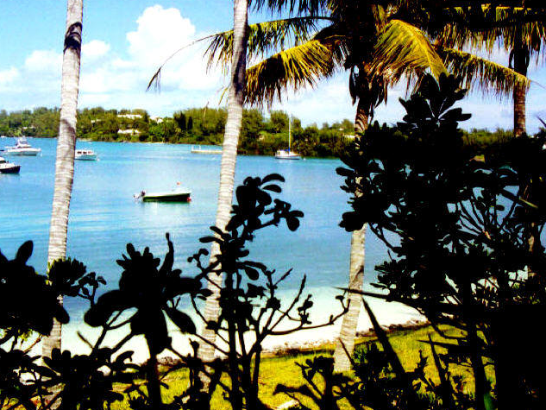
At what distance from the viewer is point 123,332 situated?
40.7ft

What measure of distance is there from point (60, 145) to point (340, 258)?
18.1 metres

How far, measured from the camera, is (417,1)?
6745 millimetres

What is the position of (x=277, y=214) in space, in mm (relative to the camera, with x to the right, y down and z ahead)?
(11, 23, 1165)

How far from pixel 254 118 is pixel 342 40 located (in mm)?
62981

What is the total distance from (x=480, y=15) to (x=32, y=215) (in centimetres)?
3306

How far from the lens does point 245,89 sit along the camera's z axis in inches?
298

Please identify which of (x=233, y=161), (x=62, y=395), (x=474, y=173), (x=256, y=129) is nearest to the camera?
(x=62, y=395)

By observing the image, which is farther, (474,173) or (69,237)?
(69,237)

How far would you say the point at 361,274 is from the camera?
7.06m

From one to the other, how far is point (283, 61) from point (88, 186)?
4543cm

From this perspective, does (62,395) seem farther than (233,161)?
No

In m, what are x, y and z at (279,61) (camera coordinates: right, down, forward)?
(0.11, -2.16, 7.14)

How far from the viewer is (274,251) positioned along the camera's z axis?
2334 centimetres

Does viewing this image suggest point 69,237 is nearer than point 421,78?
No

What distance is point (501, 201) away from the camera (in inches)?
1495

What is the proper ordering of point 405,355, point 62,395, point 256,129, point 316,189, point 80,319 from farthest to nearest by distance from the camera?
1. point 256,129
2. point 316,189
3. point 80,319
4. point 405,355
5. point 62,395

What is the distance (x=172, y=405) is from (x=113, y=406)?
590 cm

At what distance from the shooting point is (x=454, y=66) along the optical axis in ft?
26.4

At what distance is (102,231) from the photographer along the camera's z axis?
2619 centimetres

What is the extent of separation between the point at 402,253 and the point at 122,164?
82.7 meters

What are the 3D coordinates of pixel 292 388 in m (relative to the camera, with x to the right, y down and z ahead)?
(0.04, 0.40, 1.02)

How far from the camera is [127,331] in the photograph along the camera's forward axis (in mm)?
11302
